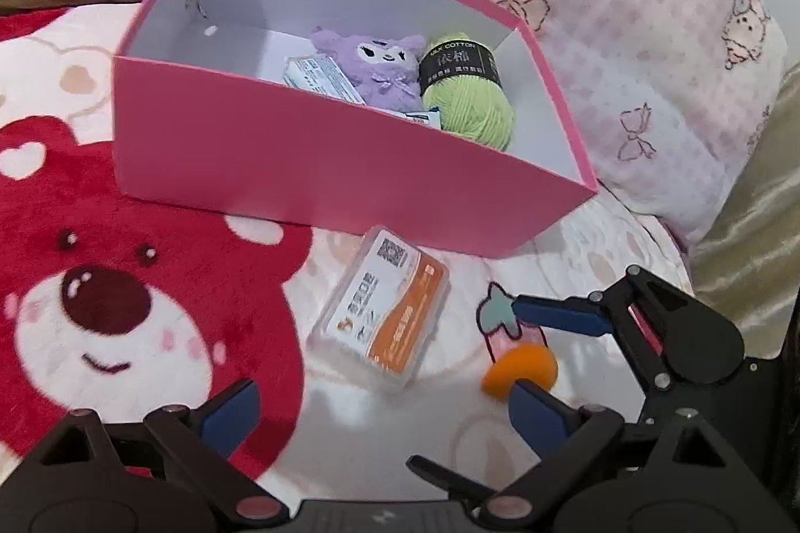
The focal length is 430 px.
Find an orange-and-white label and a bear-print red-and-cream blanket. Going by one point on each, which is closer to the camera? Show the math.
Orange-and-white label: pixel (378, 319), depth ~ 23.5 cm
Bear-print red-and-cream blanket: pixel (60, 291), depth ~ 18.2 cm
Compare the depths: 18.2 < 23.5
Answer: bear-print red-and-cream blanket
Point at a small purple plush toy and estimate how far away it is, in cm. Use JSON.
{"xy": [381, 68], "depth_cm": 31.4}
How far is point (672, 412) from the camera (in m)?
0.137
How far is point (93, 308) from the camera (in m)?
0.188
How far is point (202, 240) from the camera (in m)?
0.234
